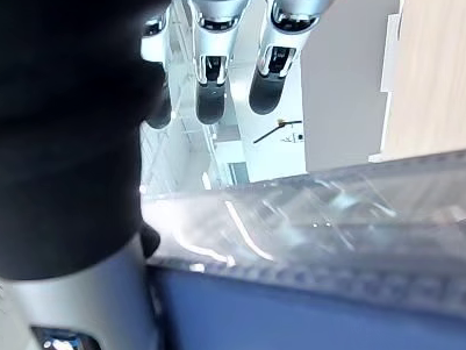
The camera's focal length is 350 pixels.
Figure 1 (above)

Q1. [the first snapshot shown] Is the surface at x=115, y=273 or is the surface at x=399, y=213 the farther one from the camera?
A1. The surface at x=399, y=213

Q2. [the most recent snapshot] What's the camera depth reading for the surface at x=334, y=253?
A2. 84 mm

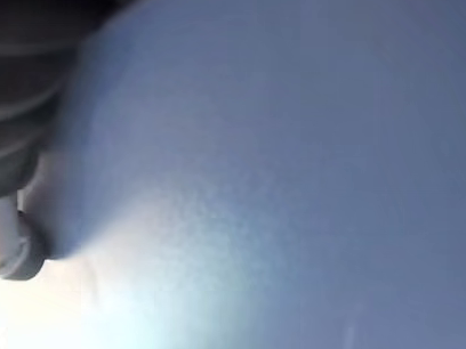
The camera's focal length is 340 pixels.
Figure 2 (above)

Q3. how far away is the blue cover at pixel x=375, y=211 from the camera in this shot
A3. 44 mm

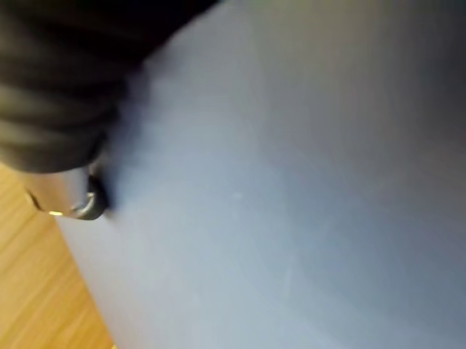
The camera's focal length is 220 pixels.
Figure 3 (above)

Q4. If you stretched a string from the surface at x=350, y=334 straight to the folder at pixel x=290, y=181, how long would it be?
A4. 54 mm

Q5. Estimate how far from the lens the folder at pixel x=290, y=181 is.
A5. 70 mm

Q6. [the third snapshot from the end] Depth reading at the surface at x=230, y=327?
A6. 85 mm

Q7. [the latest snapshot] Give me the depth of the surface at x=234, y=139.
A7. 71 mm

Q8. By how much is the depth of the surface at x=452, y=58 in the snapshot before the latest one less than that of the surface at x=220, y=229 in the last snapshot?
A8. 54 mm

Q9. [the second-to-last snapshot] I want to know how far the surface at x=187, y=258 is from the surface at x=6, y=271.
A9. 60 mm

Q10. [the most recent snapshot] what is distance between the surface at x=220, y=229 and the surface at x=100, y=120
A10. 57 mm

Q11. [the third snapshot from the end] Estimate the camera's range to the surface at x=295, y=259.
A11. 84 mm

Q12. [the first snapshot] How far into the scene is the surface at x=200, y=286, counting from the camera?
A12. 82 mm

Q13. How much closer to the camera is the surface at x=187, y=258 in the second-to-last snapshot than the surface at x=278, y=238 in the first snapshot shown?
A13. 30 mm

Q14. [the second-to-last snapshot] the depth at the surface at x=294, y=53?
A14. 43 mm

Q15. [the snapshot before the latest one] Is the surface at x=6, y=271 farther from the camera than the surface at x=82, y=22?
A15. Yes

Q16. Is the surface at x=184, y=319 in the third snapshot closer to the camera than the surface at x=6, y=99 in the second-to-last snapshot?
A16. No

